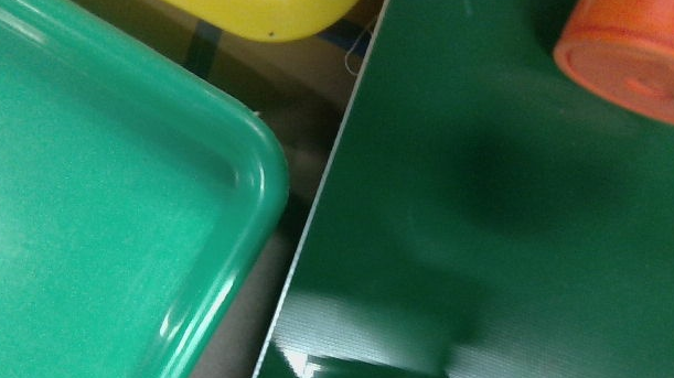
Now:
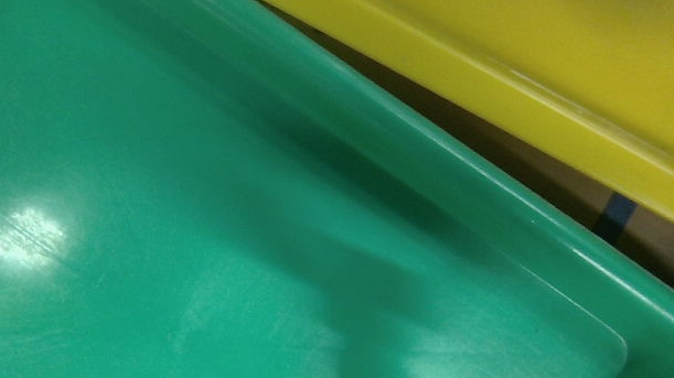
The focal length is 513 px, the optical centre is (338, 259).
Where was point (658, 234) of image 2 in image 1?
[247, 52]
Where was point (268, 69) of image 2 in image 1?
out of view
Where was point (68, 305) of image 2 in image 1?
out of view
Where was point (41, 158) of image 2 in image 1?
out of view
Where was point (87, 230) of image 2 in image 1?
out of view
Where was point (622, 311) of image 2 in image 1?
[190, 121]
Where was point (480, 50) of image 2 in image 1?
out of view
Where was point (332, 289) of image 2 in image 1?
out of view
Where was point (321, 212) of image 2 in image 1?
out of view
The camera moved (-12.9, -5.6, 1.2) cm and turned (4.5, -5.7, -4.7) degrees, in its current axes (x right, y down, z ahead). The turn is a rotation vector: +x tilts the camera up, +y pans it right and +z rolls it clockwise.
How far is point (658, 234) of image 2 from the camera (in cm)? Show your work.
In image 1: (247, 52)
Lens distortion: small
With the camera's turn undone = (247, 52) rotated by (-4.5, 5.7, 4.7) degrees = (316, 95)
Shift in x = 316 - 658 = -342 px
Pixels from centre = 316 - 338 = -22 px
Depth = (focal length · move right - pixels from centre · move ahead) / shift = (513 · (-12.9) - (-22) · 1.2) / (-342) = (-6617.7 - (-26.4)) / (-342) = -6591.3 / (-342) = 19.3 cm
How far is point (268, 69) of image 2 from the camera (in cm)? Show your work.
In image 1: out of view, so can't triangulate
Depth ≈ 17.8 cm
